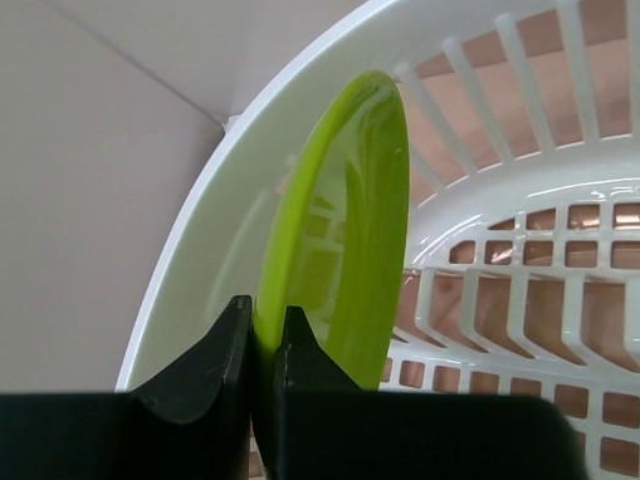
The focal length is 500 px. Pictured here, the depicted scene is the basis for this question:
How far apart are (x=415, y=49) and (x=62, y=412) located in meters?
0.215

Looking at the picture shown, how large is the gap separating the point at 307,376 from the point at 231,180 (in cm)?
15.6

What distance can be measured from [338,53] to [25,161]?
26.6 centimetres

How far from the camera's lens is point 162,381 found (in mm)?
83

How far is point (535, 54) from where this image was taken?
21.9 cm

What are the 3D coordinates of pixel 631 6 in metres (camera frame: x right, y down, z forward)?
(0.115, -0.086, 0.192)

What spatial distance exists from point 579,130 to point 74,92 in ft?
1.171

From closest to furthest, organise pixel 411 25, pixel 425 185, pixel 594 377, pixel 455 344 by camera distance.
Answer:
pixel 411 25
pixel 594 377
pixel 455 344
pixel 425 185

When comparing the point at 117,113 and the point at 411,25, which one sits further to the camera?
the point at 117,113

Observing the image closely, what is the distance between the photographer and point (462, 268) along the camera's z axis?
1.016 feet

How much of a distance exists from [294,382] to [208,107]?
1.461 ft

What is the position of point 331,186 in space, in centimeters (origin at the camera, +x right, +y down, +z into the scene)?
(0.4, -1.8, 17.2)

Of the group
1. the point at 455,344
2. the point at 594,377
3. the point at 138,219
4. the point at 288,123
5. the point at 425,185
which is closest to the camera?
the point at 288,123

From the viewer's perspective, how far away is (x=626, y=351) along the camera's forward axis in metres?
0.219

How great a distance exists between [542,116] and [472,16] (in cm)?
7.7

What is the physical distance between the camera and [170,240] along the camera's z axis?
0.745ft

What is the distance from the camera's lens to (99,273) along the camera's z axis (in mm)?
402

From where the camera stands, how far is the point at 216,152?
22.7 centimetres

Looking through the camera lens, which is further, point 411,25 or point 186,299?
point 186,299

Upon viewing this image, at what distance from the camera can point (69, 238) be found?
38.1 cm

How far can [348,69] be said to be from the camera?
0.220 meters

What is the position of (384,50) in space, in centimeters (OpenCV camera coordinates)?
(2.7, -8.1, 21.6)
